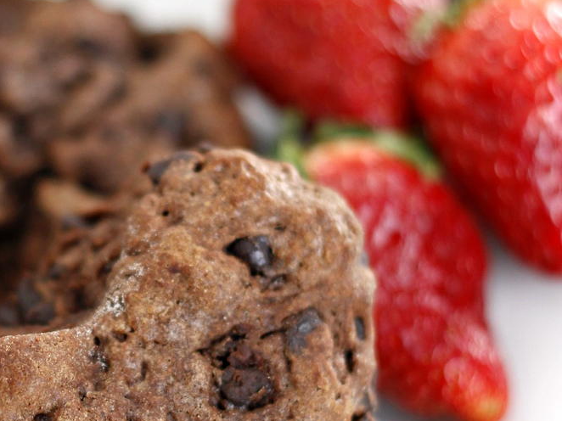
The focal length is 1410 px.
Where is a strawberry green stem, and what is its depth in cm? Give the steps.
Location: (384, 143)
Opposite edges: (319, 124), (440, 166)
Apparent size = √((440 − 319)² + (166 − 124)²) = 128 px
True size ≈ 2.0 cm
Distance = focal length × true size / apparent size = 1410 × 2.0 / 128 = 22.0 cm
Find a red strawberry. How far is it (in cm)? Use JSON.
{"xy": [419, 277], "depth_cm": 20.4}
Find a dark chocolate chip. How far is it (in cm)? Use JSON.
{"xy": [244, 378], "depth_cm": 16.4}
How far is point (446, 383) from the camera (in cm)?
19.9
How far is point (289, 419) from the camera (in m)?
0.16
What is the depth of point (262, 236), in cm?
16.7
